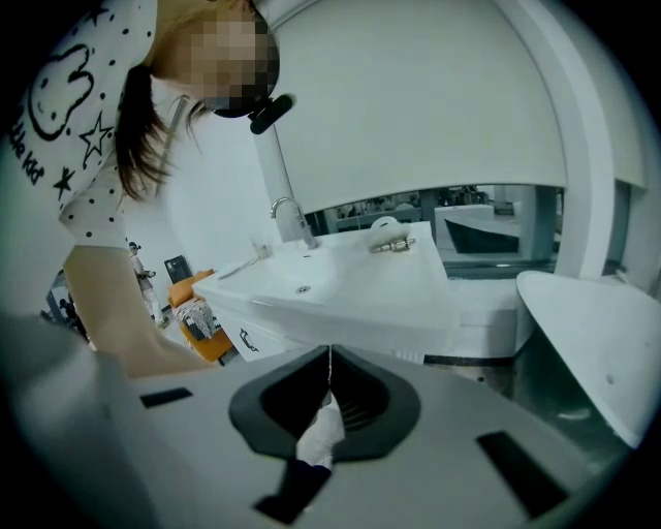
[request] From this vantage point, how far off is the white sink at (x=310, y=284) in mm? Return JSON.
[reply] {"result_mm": 603}
